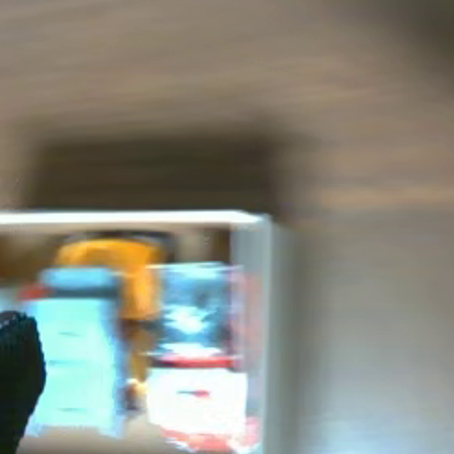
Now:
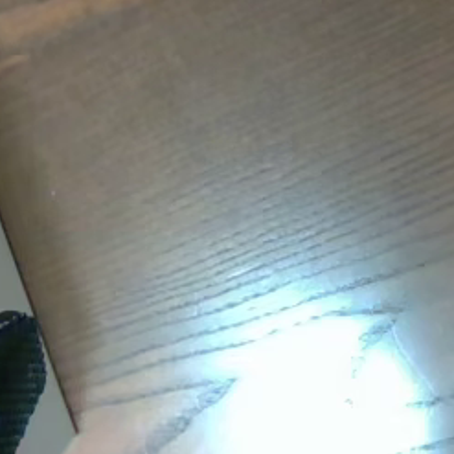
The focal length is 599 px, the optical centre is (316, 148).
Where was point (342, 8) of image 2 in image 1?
out of view
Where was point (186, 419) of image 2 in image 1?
out of view
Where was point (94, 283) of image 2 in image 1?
[339, 418]
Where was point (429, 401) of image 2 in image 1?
out of view
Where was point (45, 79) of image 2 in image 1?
[350, 242]
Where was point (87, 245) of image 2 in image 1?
[343, 382]
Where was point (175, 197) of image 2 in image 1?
[428, 362]
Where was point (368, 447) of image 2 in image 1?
out of view
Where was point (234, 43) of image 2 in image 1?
out of view
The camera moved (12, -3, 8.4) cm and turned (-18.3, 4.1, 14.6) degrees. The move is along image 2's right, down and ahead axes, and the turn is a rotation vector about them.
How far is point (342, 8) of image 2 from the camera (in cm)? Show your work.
In image 1: out of view, so can't triangulate
Depth by eye ≈ 26.6 cm
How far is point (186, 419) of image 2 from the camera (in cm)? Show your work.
In image 1: out of view, so can't triangulate
Depth by eye ≈ 29.6 cm
